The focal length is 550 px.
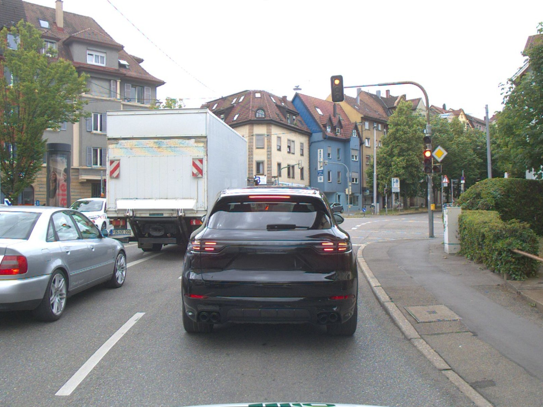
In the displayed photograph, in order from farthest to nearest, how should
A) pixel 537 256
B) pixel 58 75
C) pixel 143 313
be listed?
pixel 58 75, pixel 537 256, pixel 143 313

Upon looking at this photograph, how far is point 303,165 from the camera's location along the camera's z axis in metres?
77.5

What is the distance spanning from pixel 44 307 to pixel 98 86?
167 feet

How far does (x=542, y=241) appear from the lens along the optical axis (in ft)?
30.4

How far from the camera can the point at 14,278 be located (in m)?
6.05

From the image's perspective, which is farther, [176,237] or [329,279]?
[176,237]

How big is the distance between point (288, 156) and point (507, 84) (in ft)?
189

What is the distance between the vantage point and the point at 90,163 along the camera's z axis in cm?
5244

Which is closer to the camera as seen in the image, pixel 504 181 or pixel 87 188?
pixel 504 181

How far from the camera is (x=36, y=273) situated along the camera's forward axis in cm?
635

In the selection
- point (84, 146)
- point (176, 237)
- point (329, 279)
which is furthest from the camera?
point (84, 146)

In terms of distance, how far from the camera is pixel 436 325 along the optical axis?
21.4 feet

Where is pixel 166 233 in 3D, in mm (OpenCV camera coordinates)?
(-2565, 694, 13384)

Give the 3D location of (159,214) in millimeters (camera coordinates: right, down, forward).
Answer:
(-2702, 242, 13203)

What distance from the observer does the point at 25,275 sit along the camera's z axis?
6140 millimetres

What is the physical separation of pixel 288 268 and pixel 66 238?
334cm

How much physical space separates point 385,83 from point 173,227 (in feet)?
38.3

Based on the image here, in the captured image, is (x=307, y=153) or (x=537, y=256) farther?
(x=307, y=153)

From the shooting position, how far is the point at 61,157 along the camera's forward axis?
33552 mm

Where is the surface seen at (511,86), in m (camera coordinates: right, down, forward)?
(7.28, -3.40, 16.74)

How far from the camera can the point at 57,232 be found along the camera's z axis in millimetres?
7169

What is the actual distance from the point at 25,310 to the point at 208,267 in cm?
231

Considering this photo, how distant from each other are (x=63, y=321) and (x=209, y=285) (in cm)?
238
